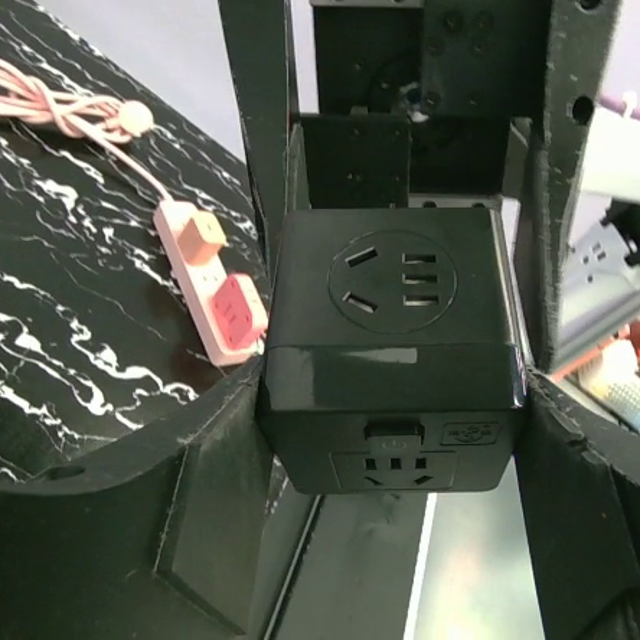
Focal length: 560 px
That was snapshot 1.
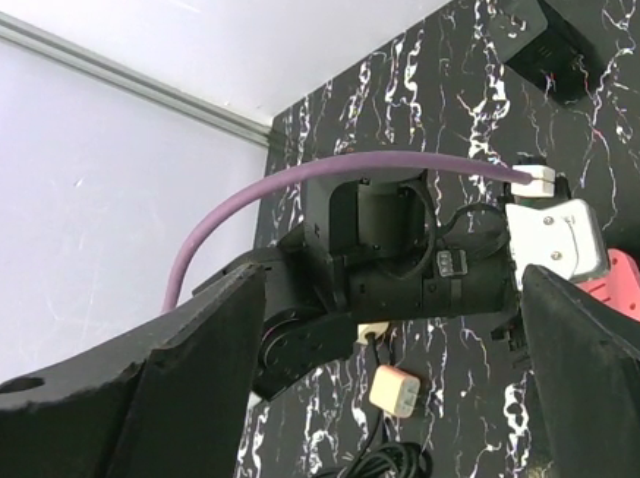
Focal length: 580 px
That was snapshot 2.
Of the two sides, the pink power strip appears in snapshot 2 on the right.
